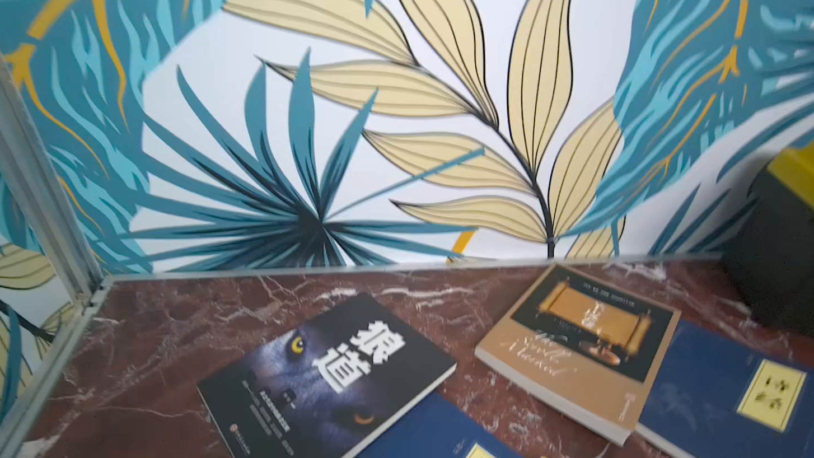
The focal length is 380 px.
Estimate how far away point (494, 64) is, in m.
0.414
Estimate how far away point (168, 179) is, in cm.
44.7
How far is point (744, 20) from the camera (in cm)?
41.7
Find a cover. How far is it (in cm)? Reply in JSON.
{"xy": [302, 403], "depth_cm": 34.1}
